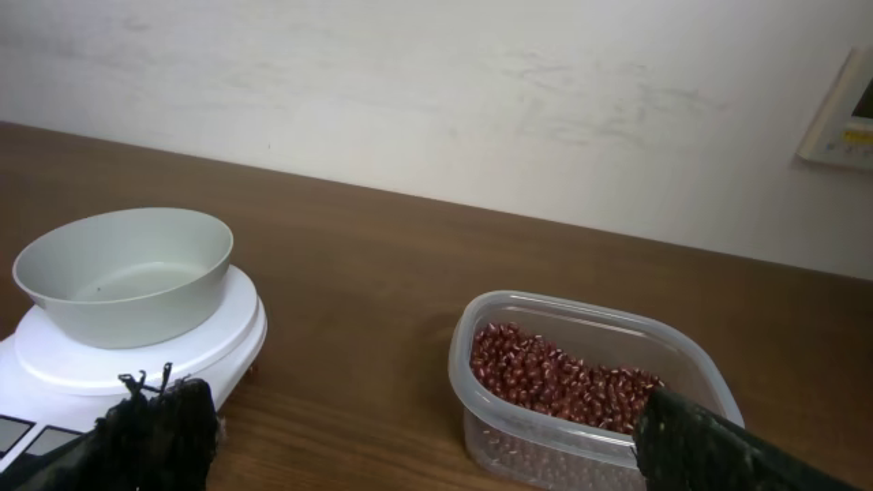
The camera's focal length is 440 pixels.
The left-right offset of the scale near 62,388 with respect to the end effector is 21.3 cm to the left.
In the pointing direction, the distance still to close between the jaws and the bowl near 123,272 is 21.8 cm.
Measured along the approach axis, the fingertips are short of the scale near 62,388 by 12.1 cm.
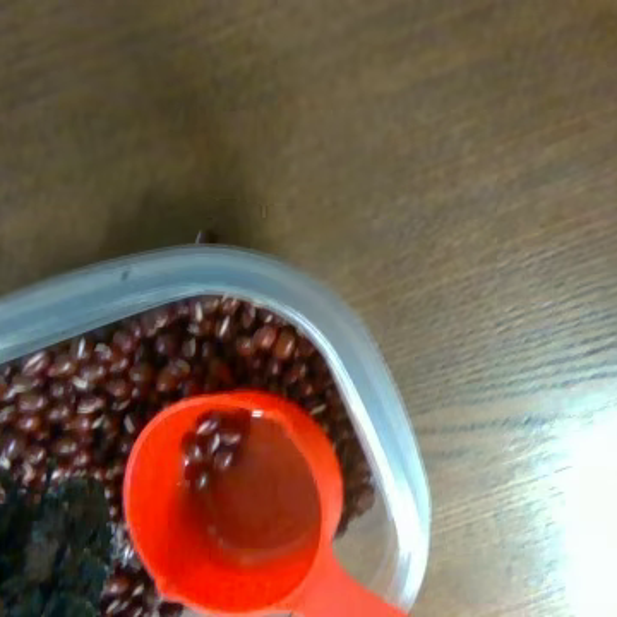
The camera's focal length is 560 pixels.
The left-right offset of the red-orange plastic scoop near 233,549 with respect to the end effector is 4.3 cm to the left.
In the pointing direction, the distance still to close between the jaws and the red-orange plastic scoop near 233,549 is 4.6 cm.
